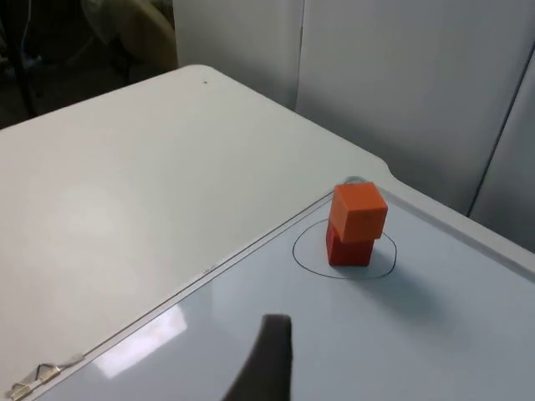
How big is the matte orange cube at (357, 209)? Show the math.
Real size ≈ 6.9 cm
Edge pixels: (356, 183), (360, 240)
Size in pixels = sqrt((360 - 356)^2 + (240 - 183)^2) = 57 px
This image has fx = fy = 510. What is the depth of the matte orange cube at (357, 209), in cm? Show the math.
Distance = focal length * real size / size in pixels = 510 * 6.9 / 57 = 61.7 cm
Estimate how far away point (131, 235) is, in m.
0.681
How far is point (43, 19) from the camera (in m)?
2.919
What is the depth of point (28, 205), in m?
0.718
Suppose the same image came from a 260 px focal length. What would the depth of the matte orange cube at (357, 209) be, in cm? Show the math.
Distance = focal length * real size / size in pixels = 260 * 6.9 / 57 = 31.5 cm
